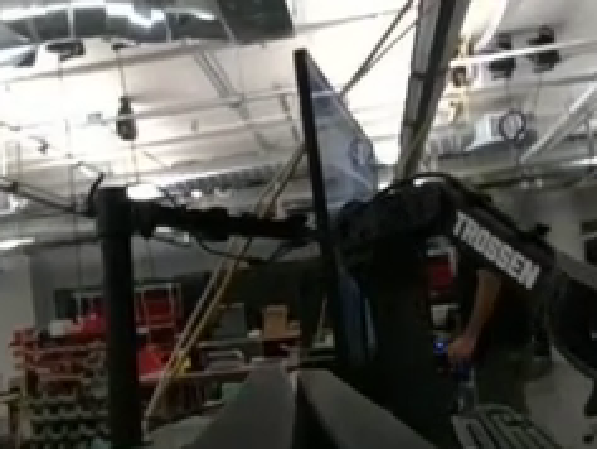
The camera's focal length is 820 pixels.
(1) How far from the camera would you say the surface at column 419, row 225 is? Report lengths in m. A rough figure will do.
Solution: Approximately 0.7 metres
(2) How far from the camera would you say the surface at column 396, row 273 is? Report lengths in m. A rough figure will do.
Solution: Approximately 0.7 metres
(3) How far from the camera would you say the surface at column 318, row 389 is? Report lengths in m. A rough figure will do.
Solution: Approximately 0.1 metres
